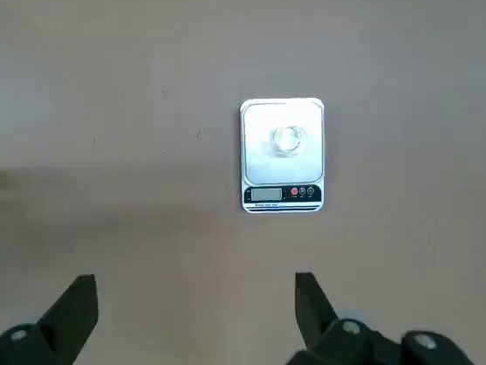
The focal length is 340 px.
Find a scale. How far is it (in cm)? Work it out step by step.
Position in the image: (283, 147)
Edges: (281, 99), (283, 212)
Size in pixels = sqrt((283 - 281)^2 + (212 - 99)^2) = 113 px
True size: about 20.1 cm
Depth = focal length * true size / size in pixels = 340 * 20.1 / 113 = 60.5 cm
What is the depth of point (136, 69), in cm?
60.5
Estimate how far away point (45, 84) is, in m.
0.609
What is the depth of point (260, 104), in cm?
57.8
